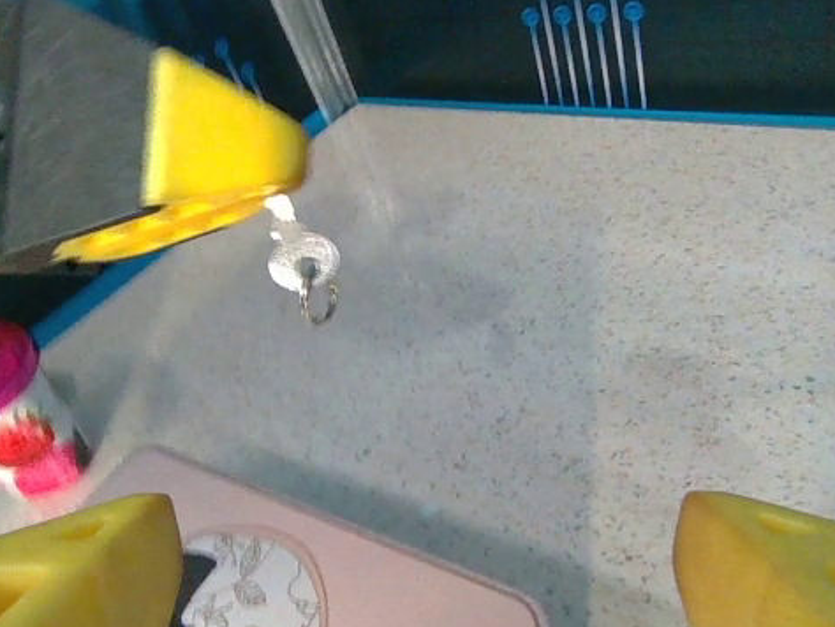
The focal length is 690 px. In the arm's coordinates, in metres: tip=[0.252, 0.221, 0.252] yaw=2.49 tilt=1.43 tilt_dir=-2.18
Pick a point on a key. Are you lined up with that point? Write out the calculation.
Key: pixel (302, 263)
Going straight down, the gripper lands: below the picture
Gap right in the picture ~ -0.033 m
Gap up in the picture ~ 0.088 m
Picture right, in the arm's axes = (cos(yaw), sin(yaw)) = (cos(2.49), sin(2.49)) = (-0.795, 0.606)
Picture up, in the arm's axes = (-sin(yaw), cos(yaw)) = (-0.606, -0.795)
Move = gap right * picture right + gap up * picture up = -0.033 * (-0.795, 0.606) + 0.088 * (-0.606, -0.795) = (-0.027, -0.090) m
Target = tip + move = (0.252, 0.221) + (-0.027, -0.090) = (0.225, 0.131) m
Length of the move = sqrt((-0.027)**2 + (-0.090)**2) = 0.094 m
Lined up (within 0.02 m)? 0.094 >= 0.02, so no
